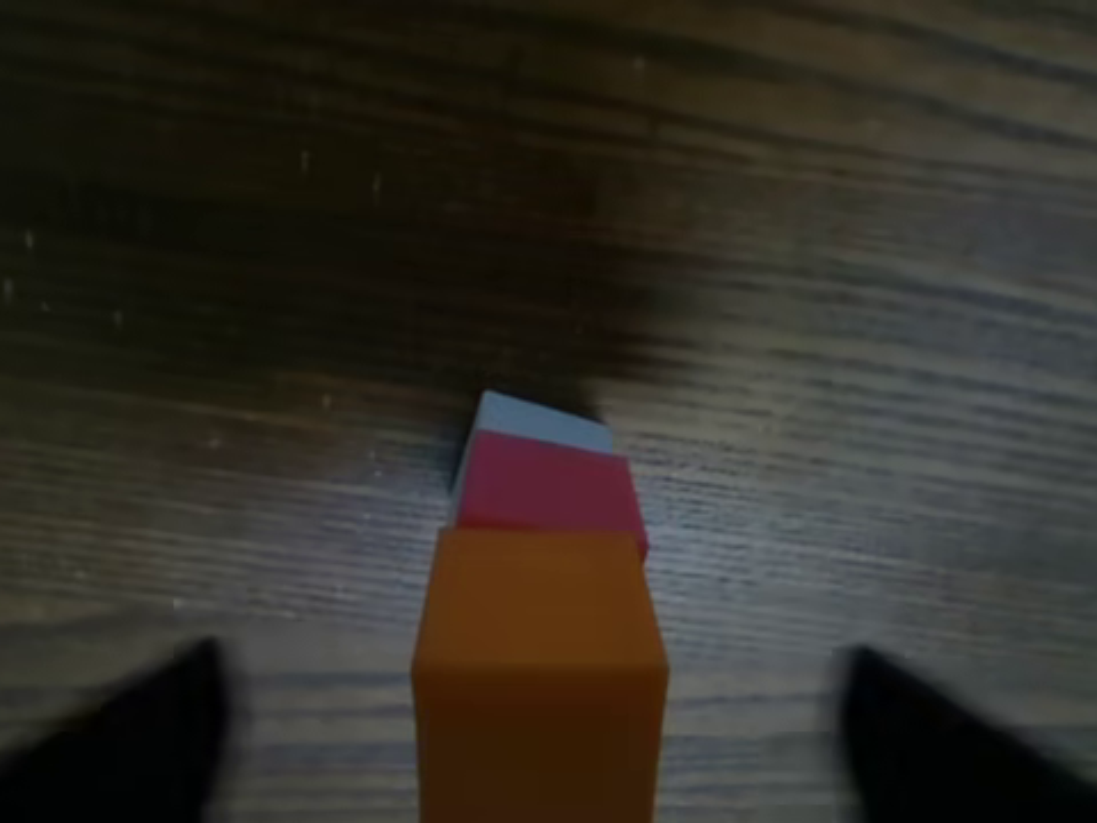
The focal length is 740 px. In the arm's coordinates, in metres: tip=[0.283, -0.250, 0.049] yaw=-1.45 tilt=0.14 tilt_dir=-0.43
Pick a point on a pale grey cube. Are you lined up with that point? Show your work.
Pale grey cube: pixel (540, 424)
Where the gripper would land: (525, 687)
Gap right in the image ~ 0.003 m
Gap up in the image ~ 0.017 m
Image right, in the arm's axes = (cos(yaw), sin(yaw)) = (cos(-1.45), sin(-1.45)) = (0.121, -0.993)
Image up, in the arm's axes = (-sin(yaw), cos(yaw)) = (0.993, 0.121)
Move = gap right * image right + gap up * image up = 0.003 * (0.121, -0.993) + 0.017 * (0.993, 0.121) = (0.017, -0.001) m
Goal = tip + move = (0.283, -0.250) + (0.017, -0.001) = (0.300, -0.251) m
Distance to move = sqrt(0.017**2 + (-0.001)**2) = 0.017 m
Lined up (within 0.02 m)? 0.017 < 0.02, so yes
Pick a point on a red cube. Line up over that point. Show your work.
Red cube: pixel (551, 488)
Where the gripper would land: (525, 687)
Gap right in the image ~ 0.004 m
Gap up in the image ~ 0.018 m
Image right, in the arm's axes = (cos(yaw), sin(yaw)) = (cos(-1.45), sin(-1.45)) = (0.121, -0.993)
Image up, in the arm's axes = (-sin(yaw), cos(yaw)) = (0.993, 0.121)
Move = gap right * image right + gap up * image up = 0.004 * (0.121, -0.993) + 0.018 * (0.993, 0.121) = (0.018, -0.002) m
Goal = tip + move = (0.283, -0.250) + (0.018, -0.002) = (0.301, -0.252) m
Distance to move = sqrt(0.018**2 + (-0.002)**2) = 0.018 m
Lined up to begin with (within 0.02 m)? 0.018 < 0.02, so yes
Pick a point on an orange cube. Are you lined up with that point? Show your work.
Orange cube: pixel (540, 664)
Where the gripper would land: (525, 687)
Gap right in the image ~ 0.001 m
Gap up in the image ~ 0.017 m
Image right, in the arm's axes = (cos(yaw), sin(yaw)) = (cos(-1.45), sin(-1.45)) = (0.121, -0.993)
Image up, in the arm's axes = (-sin(yaw), cos(yaw)) = (0.993, 0.121)
Move = gap right * image right + gap up * image up = 0.001 * (0.121, -0.993) + 0.017 * (0.993, 0.121) = (0.017, 0.001) m
Goal = tip + move = (0.283, -0.250) + (0.017, 0.001) = (0.300, -0.249) m
Distance to move = sqrt(0.017**2 + 0.001**2) = 0.017 m
Lined up (within 0.02 m)? 0.017 < 0.02, so yes
